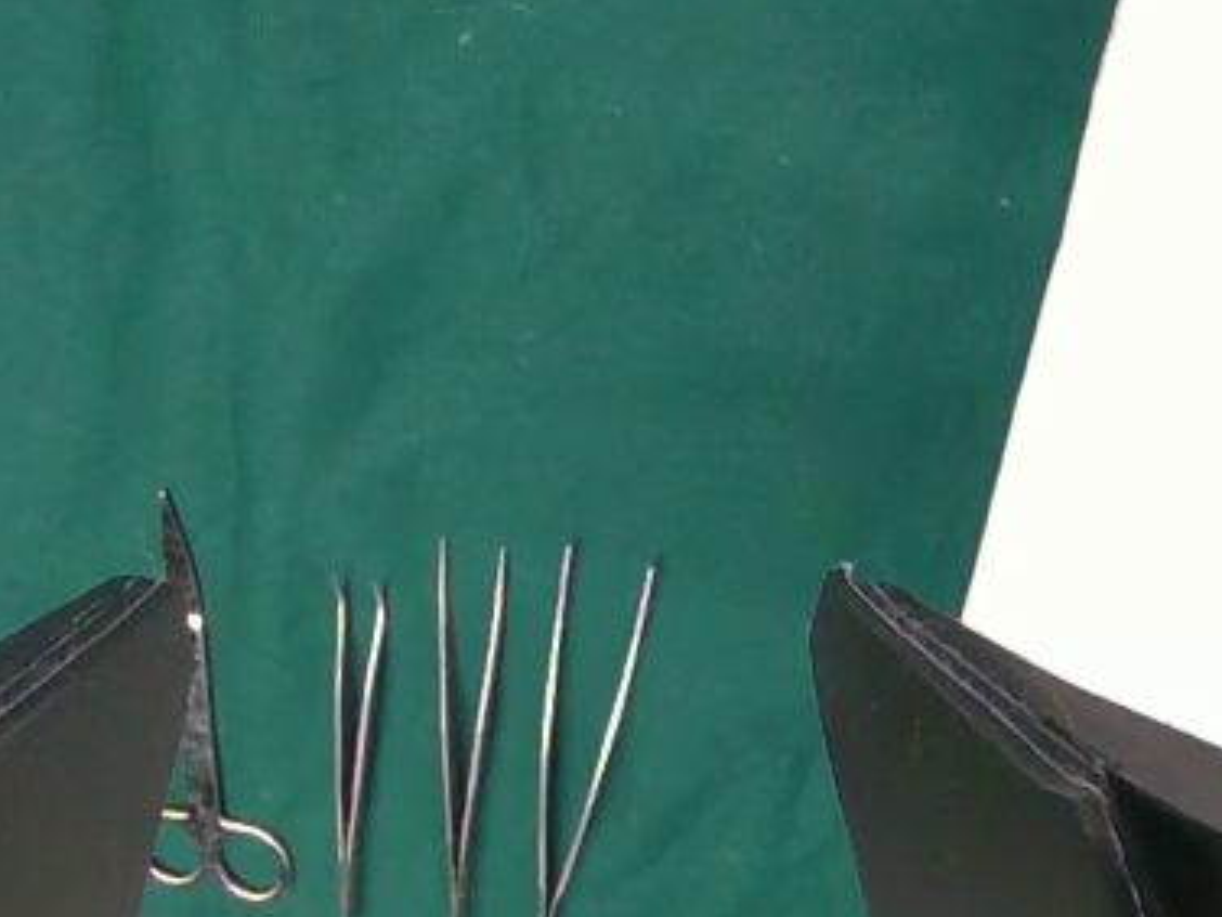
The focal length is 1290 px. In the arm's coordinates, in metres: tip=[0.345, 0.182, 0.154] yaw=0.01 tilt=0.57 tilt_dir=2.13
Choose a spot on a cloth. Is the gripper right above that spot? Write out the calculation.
Cloth: at (372, 102)
Spot straight below the gripper: (697, 273)
Offset right in the image: about -0.075 m
Offset up in the image: about 0.033 m
Image right, in the arm's axes = (cos(yaw), sin(yaw)) = (cos(0.01), sin(0.01)) = (1.000, 0.010)
Image up, in the arm's axes = (-sin(yaw), cos(yaw)) = (-0.010, 1.000)
Move = offset right * image right + offset up * image up = -0.075 * (1.000, 0.010) + 0.033 * (-0.010, 1.000) = (-0.075, 0.032) m
Goal = tip + move = (0.345, 0.182) + (-0.075, 0.032) = (0.270, 0.214) m
Distance to move = sqrt((-0.075)^2 + 0.032^2) = 0.082 m
Lined up (within 0.02 m)? 0.082 >= 0.02, so no
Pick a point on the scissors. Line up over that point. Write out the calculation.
Scissors: at (199, 817)
Spot straight below the gripper: (697, 273)
Offset right in the image: about -0.137 m
Offset up in the image: about -0.178 m
Image right, in the arm's axes = (cos(yaw), sin(yaw)) = (cos(0.01), sin(0.01)) = (1.000, 0.010)
Image up, in the arm's axes = (-sin(yaw), cos(yaw)) = (-0.010, 1.000)
Move = offset right * image right + offset up * image up = -0.137 * (1.000, 0.010) + (-0.178) * (-0.010, 1.000) = (-0.135, -0.179) m
Goal = tip + move = (0.345, 0.182) + (-0.135, -0.179) = (0.210, 0.003) m
Distance to move = sqrt((-0.135)^2 + (-0.179)^2) = 0.224 m
Lined up before moving (within 0.02 m)? 0.224 >= 0.02, so no
